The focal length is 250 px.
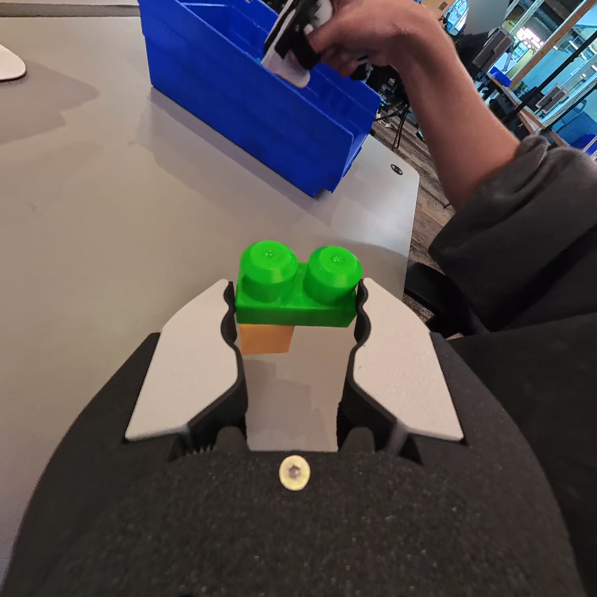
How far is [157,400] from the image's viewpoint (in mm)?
67

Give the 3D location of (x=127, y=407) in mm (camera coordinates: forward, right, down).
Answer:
(65, -44, 28)

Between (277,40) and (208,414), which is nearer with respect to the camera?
(208,414)

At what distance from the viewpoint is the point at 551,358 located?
0.858 ft

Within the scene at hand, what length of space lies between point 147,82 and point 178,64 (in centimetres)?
7.1

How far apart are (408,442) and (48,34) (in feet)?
1.761

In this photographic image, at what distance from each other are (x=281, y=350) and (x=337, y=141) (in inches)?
10.20

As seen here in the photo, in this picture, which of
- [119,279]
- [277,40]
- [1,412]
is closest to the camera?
[1,412]

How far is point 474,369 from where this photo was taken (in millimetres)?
320

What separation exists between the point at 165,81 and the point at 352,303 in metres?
0.397

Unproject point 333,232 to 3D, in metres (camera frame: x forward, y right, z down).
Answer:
(0.352, 0.049, -0.092)

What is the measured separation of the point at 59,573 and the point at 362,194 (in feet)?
1.594

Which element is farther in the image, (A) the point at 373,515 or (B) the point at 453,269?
(B) the point at 453,269

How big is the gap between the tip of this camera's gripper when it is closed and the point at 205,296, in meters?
0.053

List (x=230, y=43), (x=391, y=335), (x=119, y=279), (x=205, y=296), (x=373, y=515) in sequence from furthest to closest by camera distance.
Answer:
(x=230, y=43), (x=119, y=279), (x=205, y=296), (x=391, y=335), (x=373, y=515)

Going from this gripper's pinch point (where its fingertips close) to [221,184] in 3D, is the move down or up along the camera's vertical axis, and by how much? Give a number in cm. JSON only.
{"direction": "up", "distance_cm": 12.8}

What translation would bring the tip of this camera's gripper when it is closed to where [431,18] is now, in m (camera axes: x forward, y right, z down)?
(0.140, 0.152, -0.307)

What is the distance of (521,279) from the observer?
304 millimetres

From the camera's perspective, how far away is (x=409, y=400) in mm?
67

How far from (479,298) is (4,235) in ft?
1.613

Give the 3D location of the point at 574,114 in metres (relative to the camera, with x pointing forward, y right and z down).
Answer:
(2.171, 2.392, -1.591)

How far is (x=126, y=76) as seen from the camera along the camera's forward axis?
324 mm

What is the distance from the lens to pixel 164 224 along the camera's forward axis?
0.243 m

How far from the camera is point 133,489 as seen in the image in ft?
0.154

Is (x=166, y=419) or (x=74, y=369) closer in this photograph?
(x=166, y=419)

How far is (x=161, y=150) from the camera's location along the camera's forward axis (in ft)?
0.946

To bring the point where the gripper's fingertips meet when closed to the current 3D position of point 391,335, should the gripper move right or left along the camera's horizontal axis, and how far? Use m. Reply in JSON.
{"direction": "right", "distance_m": 0.033}
